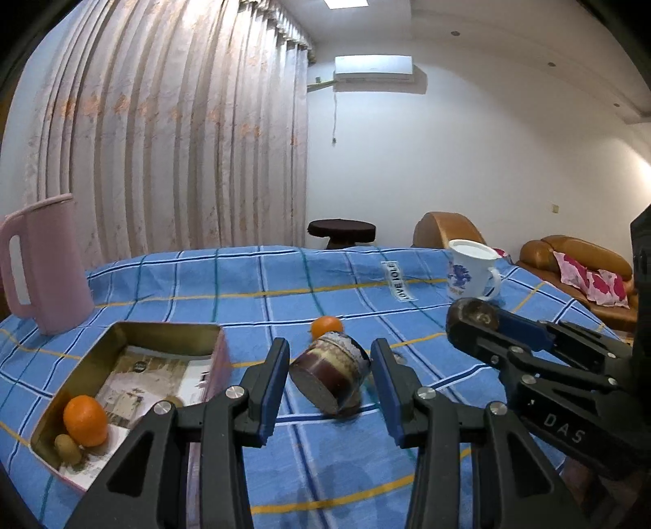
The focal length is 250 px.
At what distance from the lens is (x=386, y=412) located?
0.082 metres

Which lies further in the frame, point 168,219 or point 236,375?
point 168,219

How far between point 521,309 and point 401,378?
0.401m

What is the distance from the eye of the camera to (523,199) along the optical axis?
6.628 ft

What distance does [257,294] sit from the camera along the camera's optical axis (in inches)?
15.29

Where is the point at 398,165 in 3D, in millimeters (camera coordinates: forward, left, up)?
(2315, -733, 1185)

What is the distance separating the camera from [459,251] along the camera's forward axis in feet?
1.253

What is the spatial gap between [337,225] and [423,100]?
1650 mm

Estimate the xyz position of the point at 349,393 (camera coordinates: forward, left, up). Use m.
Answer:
(0.110, -0.010, -0.054)

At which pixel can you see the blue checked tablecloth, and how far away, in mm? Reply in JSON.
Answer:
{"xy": [325, 285], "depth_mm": 418}

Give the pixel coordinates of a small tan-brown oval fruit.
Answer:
[68, 450]

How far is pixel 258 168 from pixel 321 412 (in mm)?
1930

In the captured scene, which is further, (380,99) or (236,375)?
(380,99)

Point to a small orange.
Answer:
[326, 326]

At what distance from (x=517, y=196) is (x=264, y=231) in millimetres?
2650

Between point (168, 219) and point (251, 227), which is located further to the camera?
point (251, 227)

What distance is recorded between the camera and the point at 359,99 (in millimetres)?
2132

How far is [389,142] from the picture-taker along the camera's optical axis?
7.373ft

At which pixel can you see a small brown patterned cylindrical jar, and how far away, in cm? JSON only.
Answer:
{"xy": [332, 374], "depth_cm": 10.7}

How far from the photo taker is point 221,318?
32.6cm

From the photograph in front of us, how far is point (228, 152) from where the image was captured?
135.1 centimetres
